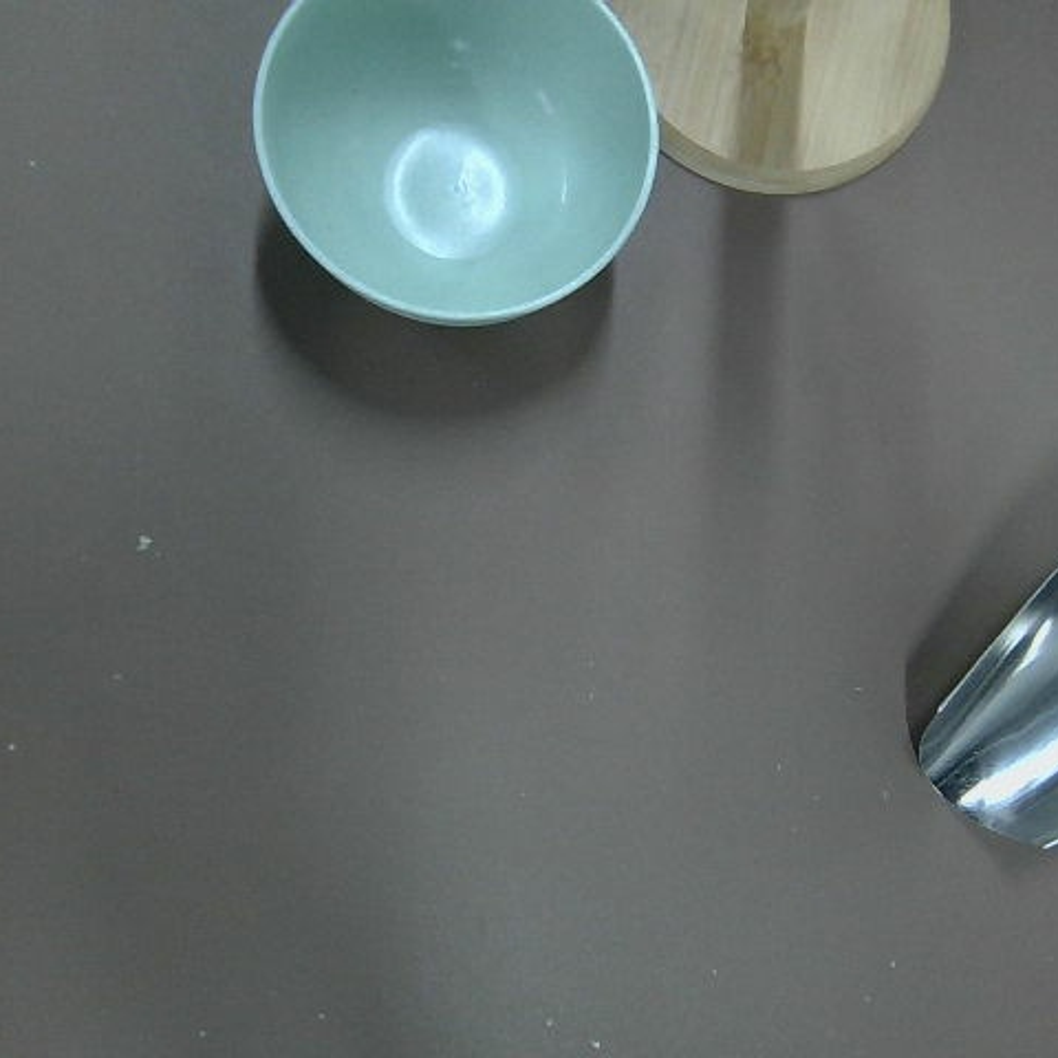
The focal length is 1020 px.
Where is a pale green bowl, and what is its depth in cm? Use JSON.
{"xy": [457, 148], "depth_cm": 38.6}
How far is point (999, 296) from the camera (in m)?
0.419
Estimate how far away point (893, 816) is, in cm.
39.6
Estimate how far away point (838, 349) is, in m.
0.408
